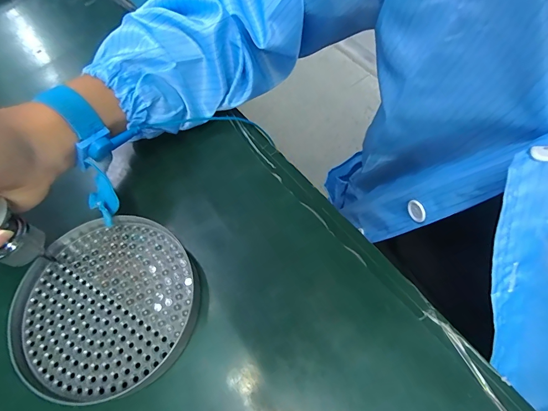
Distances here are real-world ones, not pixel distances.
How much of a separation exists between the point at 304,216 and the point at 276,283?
0.056 meters

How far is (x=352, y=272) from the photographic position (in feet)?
0.758

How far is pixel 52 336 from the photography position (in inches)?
8.25

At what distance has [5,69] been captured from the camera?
1.452ft

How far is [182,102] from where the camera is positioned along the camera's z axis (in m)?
0.262

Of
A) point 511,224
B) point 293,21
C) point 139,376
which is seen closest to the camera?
point 139,376

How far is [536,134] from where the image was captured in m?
0.188

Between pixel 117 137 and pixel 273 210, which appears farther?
pixel 273 210

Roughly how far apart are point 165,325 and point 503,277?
0.235m

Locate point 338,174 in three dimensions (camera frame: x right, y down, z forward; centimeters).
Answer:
(10.6, -5.1, 54.4)

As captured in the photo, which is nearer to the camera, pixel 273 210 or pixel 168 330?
pixel 168 330

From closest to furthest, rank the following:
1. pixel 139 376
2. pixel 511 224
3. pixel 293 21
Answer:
pixel 139 376 → pixel 511 224 → pixel 293 21

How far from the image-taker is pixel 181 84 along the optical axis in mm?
245

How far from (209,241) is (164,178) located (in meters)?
0.077

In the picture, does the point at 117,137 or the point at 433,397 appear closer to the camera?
the point at 433,397

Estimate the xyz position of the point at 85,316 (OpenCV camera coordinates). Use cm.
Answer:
(-12.2, 7.2, 21.4)

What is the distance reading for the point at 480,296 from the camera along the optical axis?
300mm

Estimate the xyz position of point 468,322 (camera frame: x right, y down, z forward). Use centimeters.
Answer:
(17.0, 10.2, 28.9)

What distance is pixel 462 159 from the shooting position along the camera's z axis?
0.804ft

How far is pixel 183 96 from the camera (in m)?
0.252

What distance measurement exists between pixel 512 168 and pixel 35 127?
0.908ft

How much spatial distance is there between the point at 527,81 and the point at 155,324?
25.5 cm

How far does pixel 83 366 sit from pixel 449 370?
0.733ft
